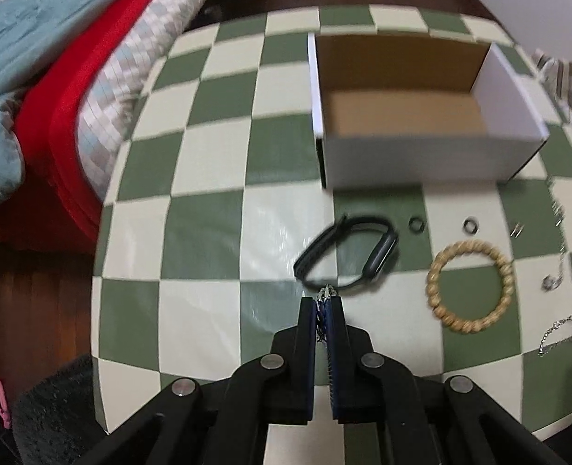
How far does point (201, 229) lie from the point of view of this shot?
24 cm

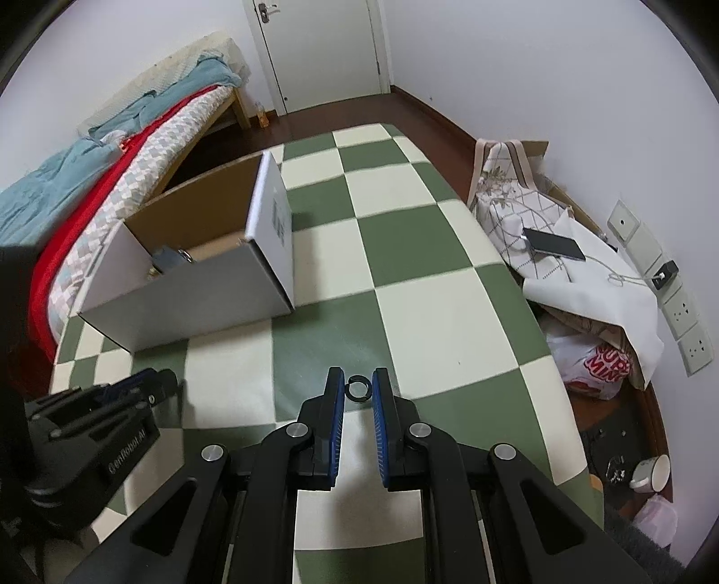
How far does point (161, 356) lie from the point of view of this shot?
18 cm

